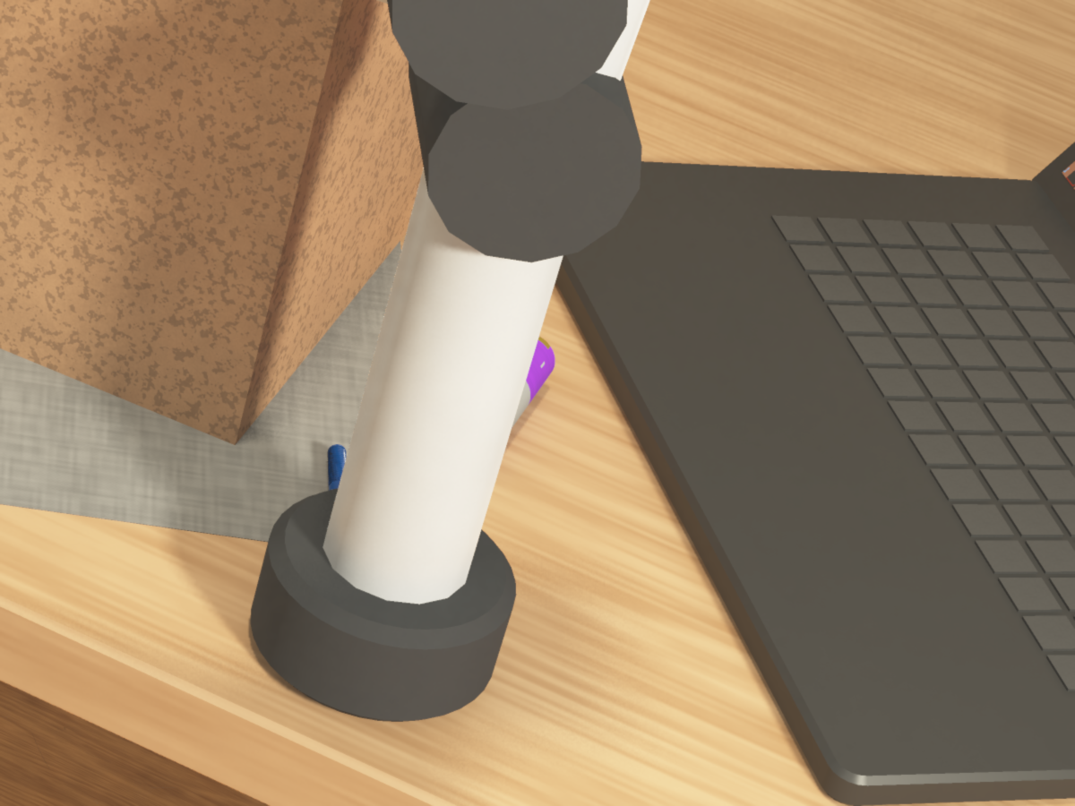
**Question:** Which is at less depth: point (994, 231) or point (49, 746)? Return JSON.
**Answer:** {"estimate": "point (994, 231)"}

**Question:** I want to know how far point (1031, 678) is from the camera. Measure in centimeters. A rough figure will do. Return JSON.
**Answer:** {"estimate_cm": 103}

**Question:** Compute the depth of point (915, 610) in camera coordinates. Measure in centimeters. A rough figure will do. Return JSON.
**Answer:** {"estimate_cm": 104}

**Question:** Between point (993, 610) and point (915, 610), what's the distance in centimeters? A rough figure will do. Return JSON.
**Answer:** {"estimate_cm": 3}

**Question:** Depth to point (891, 472), please. Measure in centimeters. A rough figure will do. Return JSON.
**Answer:** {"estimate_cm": 111}

**Question:** the camera and point (1055, 442) more than 50 centimeters apart? Return JSON.
**Answer:** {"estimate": true}

**Question:** Distance of point (993, 610) from the lens in centimeters? A rough figure will do. Return JSON.
**Answer:** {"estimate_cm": 105}

